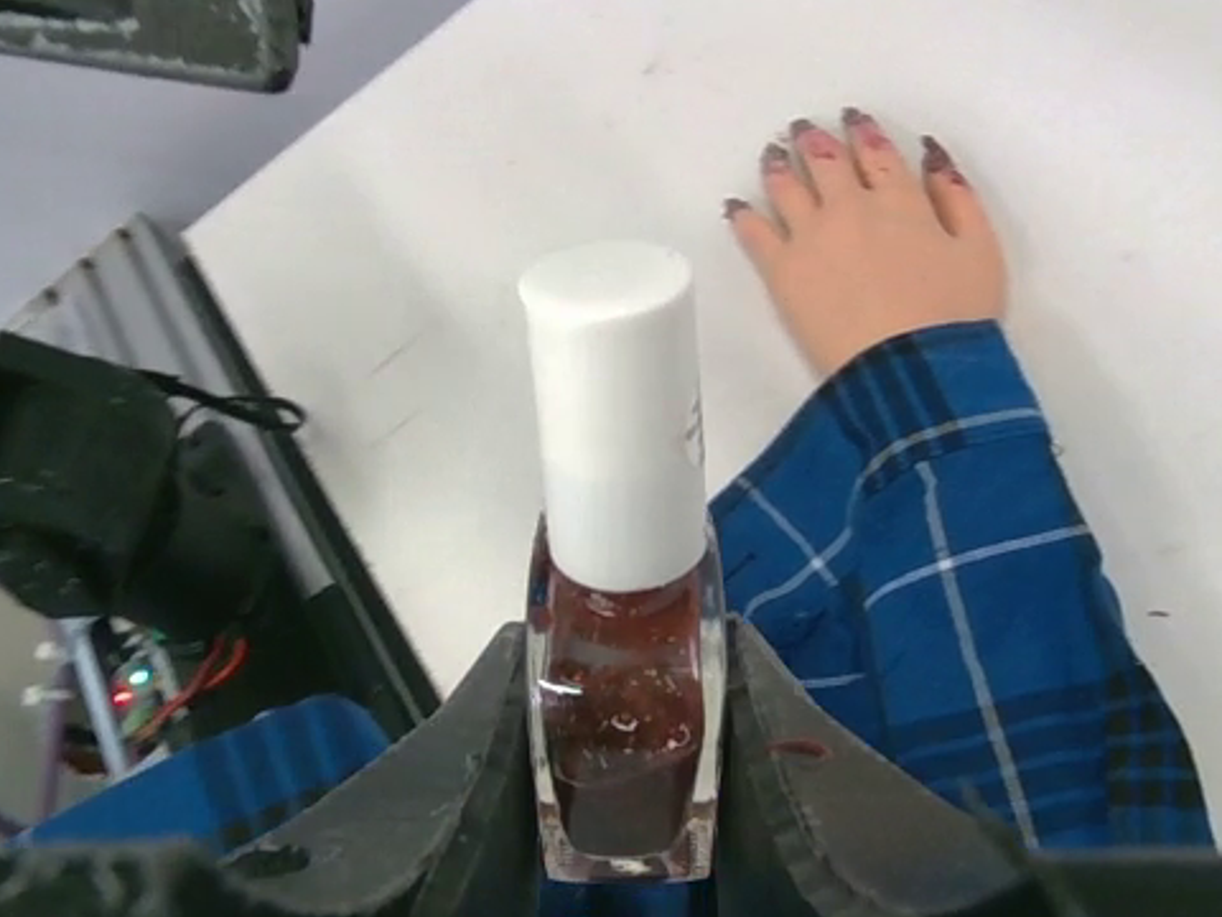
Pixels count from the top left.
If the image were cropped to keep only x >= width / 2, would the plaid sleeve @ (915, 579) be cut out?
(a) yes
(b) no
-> b
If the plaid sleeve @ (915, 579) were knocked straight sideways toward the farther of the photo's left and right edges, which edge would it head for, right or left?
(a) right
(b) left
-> b
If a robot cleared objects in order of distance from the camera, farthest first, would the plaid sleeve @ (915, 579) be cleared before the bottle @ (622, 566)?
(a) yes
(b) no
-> a
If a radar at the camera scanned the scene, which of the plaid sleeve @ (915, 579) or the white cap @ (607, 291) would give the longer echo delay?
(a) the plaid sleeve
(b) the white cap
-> a
